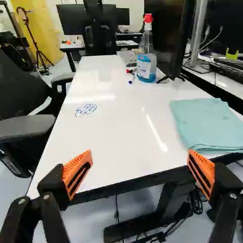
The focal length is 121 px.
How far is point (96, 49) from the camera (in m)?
1.293
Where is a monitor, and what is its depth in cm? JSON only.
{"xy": [169, 30], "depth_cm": 49.2}
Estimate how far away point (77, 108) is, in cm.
43.7
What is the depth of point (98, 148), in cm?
29.4
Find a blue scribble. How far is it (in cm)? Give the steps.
Location: (85, 109)
Edge pixels: (75, 111), (97, 107)
Size in pixels = sqrt((97 - 75)^2 + (111 - 107)^2) = 22 px
True size: about 7.4 cm
Distance from the camera = focal length * true size / size in pixels = 121 * 7.4 / 22 = 40.7 cm
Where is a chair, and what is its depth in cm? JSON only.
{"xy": [12, 124], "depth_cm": 35.5}
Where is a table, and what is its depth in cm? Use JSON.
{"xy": [119, 132], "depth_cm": 33.8}
